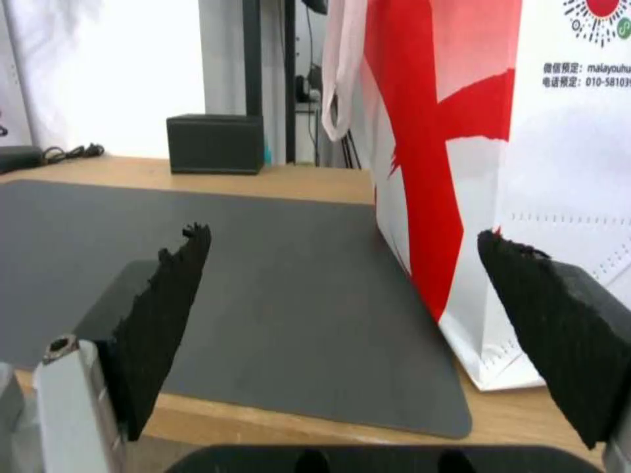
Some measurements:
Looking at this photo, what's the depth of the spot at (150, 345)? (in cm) Somewhere near 8.9 cm.
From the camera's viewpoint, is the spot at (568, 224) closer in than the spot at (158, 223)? Yes.
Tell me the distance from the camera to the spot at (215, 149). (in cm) Roughly 72.7 cm from the viewpoint.
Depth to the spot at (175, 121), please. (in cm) Maybe 71.5 cm.
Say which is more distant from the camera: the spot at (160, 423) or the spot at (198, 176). The spot at (198, 176) is farther.
